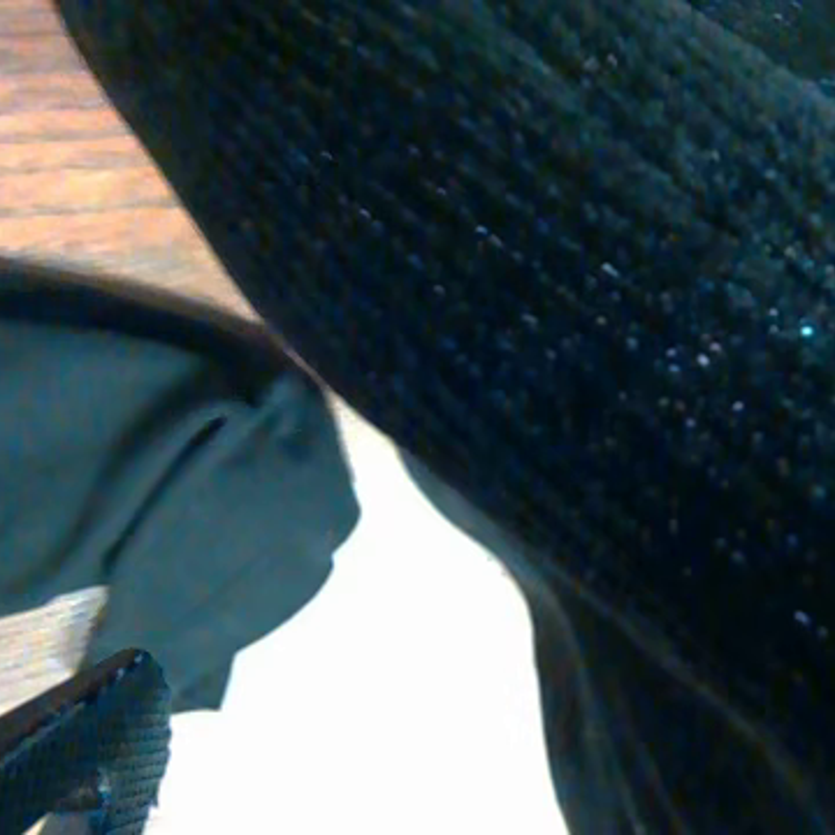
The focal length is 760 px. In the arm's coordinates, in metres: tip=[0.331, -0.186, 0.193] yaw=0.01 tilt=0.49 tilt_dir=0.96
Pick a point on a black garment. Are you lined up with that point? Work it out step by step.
Black garment: at (45, 439)
Spot straight below the gripper: (354, 478)
Error right in the image: about -0.097 m
Error up in the image: about 0.017 m
Image right, in the arm's axes = (cos(yaw), sin(yaw)) = (cos(0.01), sin(0.01)) = (1.000, 0.010)
Image up, in the arm's axes = (-sin(yaw), cos(yaw)) = (-0.010, 1.000)
Move = error right * image right + error up * image up = -0.097 * (1.000, 0.010) + 0.017 * (-0.010, 1.000) = (-0.097, 0.016) m
Target = tip + move = (0.331, -0.186) + (-0.097, 0.016) = (0.234, -0.170) m
Length of the move = sqrt((-0.097)^2 + 0.016^2) = 0.098 m
Lined up (within 0.02 m)? 0.098 >= 0.02, so no
